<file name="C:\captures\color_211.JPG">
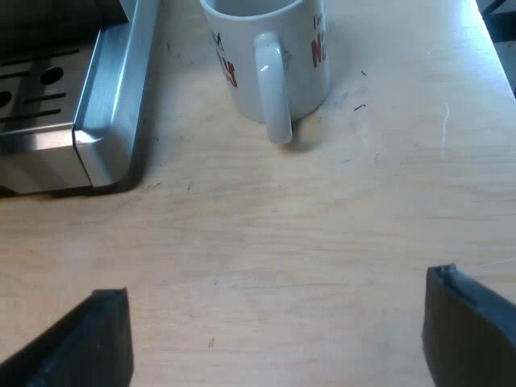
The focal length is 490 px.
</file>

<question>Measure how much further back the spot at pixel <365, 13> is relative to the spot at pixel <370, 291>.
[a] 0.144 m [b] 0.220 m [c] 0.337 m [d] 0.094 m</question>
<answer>[a]</answer>
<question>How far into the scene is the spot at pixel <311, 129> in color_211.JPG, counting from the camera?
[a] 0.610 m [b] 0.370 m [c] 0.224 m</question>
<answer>[b]</answer>
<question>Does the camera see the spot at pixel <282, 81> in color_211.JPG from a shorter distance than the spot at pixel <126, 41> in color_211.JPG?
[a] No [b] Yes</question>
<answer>[b]</answer>
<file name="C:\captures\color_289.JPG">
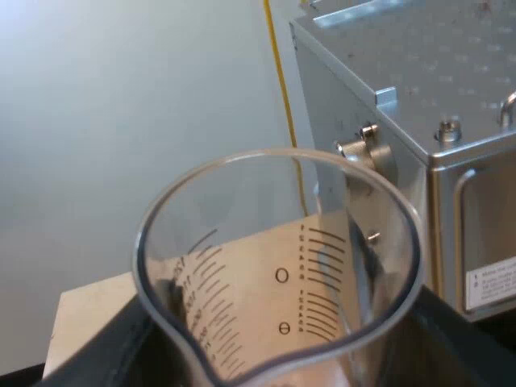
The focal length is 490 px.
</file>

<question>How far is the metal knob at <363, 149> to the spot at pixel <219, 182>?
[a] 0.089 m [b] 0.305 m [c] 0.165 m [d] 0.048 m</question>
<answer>[c]</answer>
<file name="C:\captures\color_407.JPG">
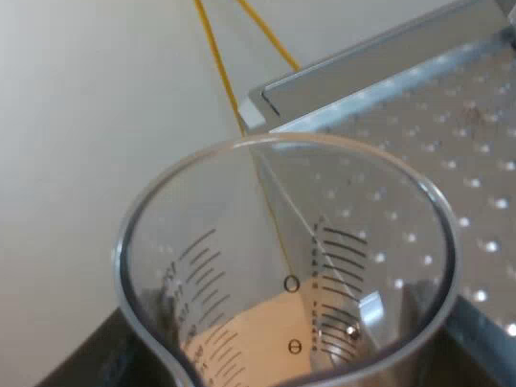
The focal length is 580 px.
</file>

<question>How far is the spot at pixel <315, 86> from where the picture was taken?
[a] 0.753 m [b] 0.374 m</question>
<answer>[b]</answer>
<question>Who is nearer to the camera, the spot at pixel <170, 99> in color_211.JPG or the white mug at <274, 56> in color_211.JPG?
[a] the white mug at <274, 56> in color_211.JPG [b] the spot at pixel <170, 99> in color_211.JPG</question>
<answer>[a]</answer>
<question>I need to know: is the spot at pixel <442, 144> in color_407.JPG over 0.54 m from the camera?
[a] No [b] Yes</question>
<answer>[a]</answer>
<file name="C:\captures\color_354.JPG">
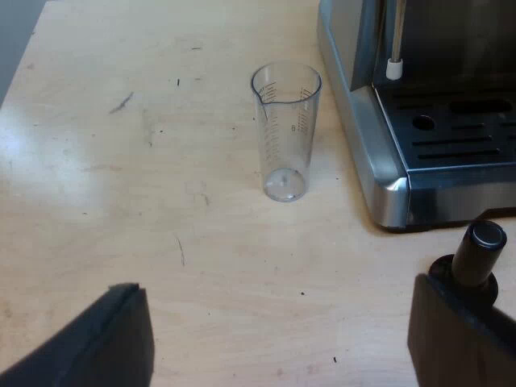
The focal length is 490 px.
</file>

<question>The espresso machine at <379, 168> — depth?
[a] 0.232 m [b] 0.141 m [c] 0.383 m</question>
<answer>[c]</answer>
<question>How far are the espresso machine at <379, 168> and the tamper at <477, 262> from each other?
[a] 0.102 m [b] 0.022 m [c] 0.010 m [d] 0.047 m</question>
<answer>[a]</answer>
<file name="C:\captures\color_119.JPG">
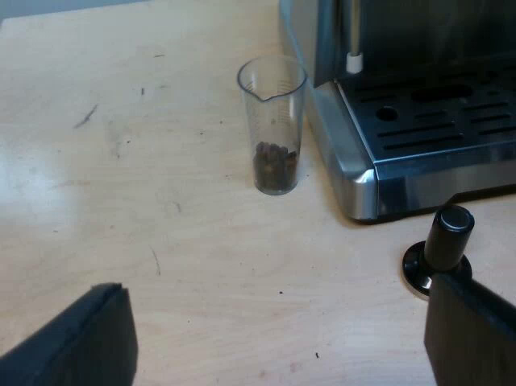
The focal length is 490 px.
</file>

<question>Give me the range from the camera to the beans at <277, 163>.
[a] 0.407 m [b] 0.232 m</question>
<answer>[a]</answer>
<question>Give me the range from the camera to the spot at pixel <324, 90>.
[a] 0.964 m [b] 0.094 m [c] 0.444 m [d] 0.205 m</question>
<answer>[c]</answer>
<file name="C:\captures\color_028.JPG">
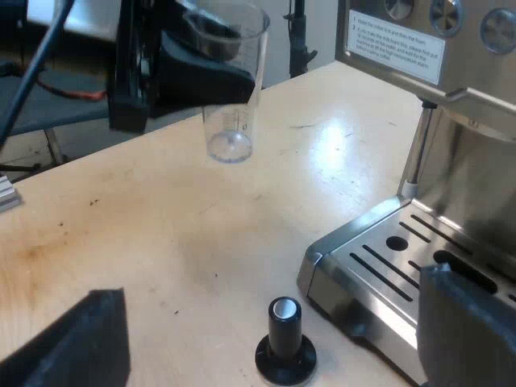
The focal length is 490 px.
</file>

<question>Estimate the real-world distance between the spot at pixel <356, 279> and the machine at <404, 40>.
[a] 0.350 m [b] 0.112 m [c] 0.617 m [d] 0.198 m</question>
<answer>[d]</answer>
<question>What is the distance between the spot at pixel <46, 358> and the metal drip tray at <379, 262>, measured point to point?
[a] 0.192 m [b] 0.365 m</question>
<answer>[b]</answer>
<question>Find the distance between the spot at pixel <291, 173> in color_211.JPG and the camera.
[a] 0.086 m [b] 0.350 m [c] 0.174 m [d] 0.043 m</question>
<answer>[b]</answer>
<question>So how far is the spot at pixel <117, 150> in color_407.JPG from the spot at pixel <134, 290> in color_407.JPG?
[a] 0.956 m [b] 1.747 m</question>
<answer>[a]</answer>
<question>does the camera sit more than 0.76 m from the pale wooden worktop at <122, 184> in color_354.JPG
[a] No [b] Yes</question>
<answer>[a]</answer>
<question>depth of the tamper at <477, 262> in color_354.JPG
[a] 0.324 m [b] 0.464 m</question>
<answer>[a]</answer>
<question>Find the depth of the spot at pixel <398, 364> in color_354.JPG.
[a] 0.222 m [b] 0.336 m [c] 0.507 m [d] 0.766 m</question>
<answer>[b]</answer>
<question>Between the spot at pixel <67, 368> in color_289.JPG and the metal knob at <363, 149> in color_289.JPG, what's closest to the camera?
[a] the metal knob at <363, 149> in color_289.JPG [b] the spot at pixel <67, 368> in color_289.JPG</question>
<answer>[b]</answer>
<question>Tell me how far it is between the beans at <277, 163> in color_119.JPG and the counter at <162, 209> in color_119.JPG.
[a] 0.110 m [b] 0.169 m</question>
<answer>[a]</answer>
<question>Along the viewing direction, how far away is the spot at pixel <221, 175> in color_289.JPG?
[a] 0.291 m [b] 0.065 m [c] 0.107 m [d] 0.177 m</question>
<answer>[c]</answer>
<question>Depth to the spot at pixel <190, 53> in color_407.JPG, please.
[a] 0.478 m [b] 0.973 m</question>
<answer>[b]</answer>
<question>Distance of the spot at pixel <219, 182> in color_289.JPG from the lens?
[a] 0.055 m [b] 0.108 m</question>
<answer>[b]</answer>
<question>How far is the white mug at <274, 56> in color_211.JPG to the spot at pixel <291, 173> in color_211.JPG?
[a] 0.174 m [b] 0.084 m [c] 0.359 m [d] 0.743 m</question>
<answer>[b]</answer>
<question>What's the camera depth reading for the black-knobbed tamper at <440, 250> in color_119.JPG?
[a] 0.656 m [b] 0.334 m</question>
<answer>[b]</answer>
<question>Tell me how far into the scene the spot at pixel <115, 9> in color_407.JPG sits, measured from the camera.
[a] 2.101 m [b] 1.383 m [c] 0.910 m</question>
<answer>[c]</answer>
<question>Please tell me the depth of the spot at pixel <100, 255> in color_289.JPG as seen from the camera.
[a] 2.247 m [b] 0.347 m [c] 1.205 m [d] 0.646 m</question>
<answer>[c]</answer>
